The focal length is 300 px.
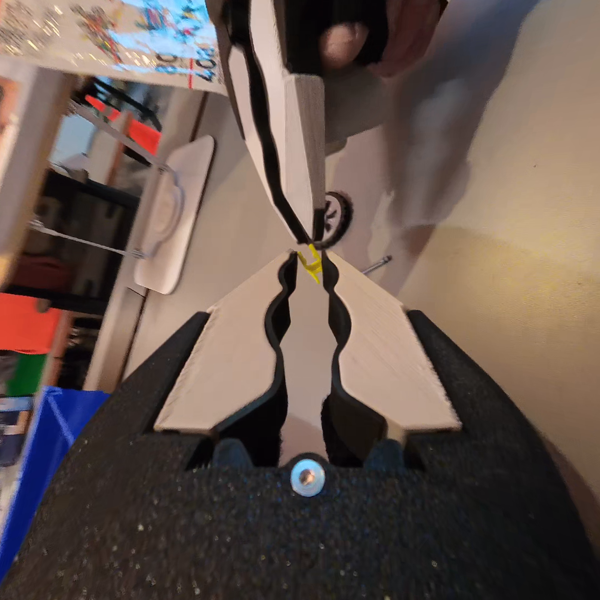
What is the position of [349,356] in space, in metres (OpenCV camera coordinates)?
(0.013, 0.014, 0.080)

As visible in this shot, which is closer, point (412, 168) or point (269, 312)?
point (269, 312)

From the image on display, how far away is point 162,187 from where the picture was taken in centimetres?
48.8

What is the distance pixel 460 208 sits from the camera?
0.536 ft

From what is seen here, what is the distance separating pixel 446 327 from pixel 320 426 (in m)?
0.106

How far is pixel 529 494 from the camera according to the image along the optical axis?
5.3 cm

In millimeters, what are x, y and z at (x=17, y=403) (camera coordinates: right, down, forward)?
(-1373, 497, 1568)

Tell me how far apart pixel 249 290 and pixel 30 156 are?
352 mm

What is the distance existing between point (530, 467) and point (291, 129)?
0.409 feet

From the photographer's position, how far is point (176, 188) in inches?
17.54

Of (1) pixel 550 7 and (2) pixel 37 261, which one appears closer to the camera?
(1) pixel 550 7

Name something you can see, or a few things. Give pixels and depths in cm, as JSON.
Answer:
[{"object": "thin metal pin", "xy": [376, 264], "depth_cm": 19.4}, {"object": "small black-tyred wheel", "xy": [337, 215], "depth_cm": 21.9}, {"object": "white tray", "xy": [172, 214], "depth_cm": 43.0}, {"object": "colourful printed box", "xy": [110, 4], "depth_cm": 29.8}, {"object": "beige table", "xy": [537, 237], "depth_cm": 13.6}]

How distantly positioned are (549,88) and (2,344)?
192.5 cm

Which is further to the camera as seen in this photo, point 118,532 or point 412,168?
point 412,168

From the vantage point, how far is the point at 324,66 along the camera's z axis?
0.374ft

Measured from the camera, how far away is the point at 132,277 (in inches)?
20.84

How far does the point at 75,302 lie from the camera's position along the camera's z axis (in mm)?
1243

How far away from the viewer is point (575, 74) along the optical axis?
0.442 feet
